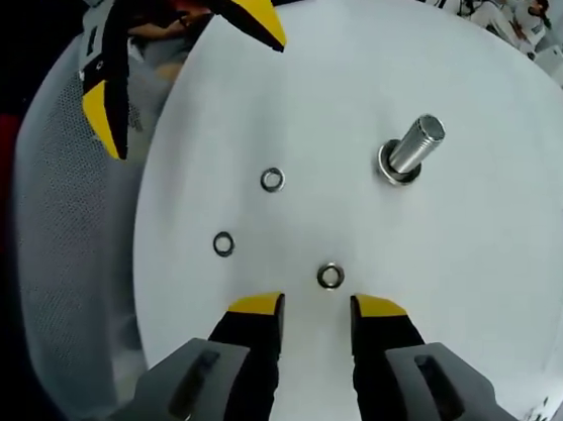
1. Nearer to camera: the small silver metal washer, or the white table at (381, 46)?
the small silver metal washer
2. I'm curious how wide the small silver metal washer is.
0.8 in
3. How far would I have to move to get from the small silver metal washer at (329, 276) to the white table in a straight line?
10.1 in
